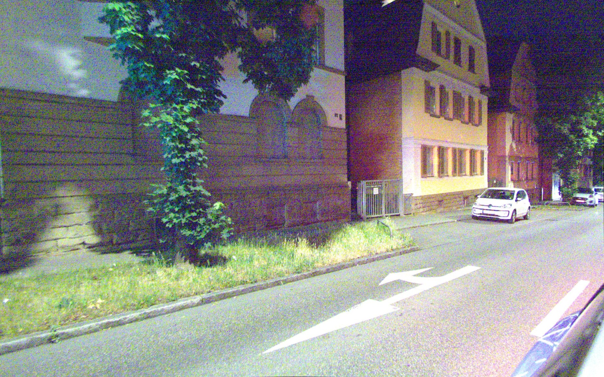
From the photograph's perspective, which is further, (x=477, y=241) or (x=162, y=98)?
(x=477, y=241)

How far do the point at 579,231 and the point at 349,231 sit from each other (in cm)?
869

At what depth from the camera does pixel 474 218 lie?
14.2 metres

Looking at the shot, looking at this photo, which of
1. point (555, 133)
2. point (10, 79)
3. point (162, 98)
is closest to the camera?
point (162, 98)

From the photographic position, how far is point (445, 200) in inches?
652

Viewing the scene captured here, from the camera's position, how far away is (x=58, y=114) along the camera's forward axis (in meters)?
6.02

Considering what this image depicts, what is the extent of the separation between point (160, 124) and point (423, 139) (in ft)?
43.5

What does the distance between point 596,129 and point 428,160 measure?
48.1 feet

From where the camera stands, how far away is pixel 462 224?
1206 cm

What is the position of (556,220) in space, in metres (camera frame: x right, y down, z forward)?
(11.63, 1.53, 14.06)

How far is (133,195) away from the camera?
22.6 ft

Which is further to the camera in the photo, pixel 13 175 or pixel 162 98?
pixel 13 175

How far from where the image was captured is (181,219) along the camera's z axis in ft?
15.7

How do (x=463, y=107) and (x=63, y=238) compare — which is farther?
(x=463, y=107)

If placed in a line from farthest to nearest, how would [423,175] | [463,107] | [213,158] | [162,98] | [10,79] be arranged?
1. [463,107]
2. [423,175]
3. [213,158]
4. [10,79]
5. [162,98]

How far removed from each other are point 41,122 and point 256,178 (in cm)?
485

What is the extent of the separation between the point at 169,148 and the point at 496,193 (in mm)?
16058

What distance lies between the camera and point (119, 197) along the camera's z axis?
668cm

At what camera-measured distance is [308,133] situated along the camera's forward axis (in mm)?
10482

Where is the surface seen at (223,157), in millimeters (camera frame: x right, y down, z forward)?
(-1983, -710, 8285)

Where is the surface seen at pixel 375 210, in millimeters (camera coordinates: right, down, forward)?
(3164, 994, 12804)

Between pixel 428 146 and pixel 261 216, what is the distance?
1034 cm

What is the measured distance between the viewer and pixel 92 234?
20.9 feet
